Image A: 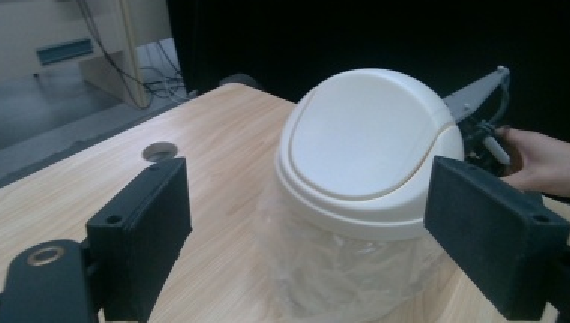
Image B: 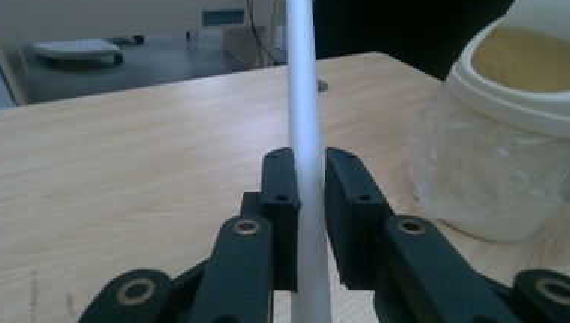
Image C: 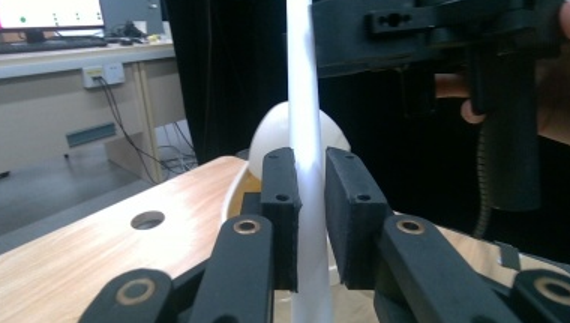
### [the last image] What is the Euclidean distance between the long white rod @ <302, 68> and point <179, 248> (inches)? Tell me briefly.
It comes to 15 inches.

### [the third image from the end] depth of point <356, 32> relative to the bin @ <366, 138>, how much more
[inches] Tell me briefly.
Something like 32 inches.

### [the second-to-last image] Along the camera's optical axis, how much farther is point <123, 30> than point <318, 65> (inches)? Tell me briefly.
By about 27 inches.

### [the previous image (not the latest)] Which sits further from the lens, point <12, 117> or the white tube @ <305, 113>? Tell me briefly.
My answer is point <12, 117>.

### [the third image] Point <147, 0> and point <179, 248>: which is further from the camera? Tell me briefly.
The farther one is point <147, 0>.

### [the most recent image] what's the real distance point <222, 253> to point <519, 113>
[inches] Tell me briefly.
~7 inches

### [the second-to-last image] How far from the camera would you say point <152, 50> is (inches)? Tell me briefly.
77 inches or so.

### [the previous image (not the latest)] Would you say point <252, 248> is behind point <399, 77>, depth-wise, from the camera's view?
No

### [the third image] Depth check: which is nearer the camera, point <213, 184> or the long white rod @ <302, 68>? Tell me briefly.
Should be the long white rod @ <302, 68>.

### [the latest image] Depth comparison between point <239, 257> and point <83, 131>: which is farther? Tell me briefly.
I think point <83, 131>.

